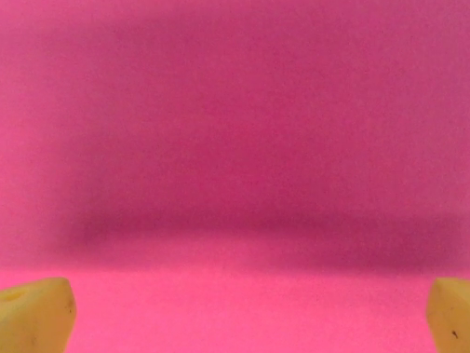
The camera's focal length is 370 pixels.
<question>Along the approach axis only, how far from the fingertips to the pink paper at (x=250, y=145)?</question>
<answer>0.031 meters along the approach axis.</answer>
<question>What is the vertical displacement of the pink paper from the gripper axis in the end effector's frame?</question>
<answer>0.028 meters up.</answer>
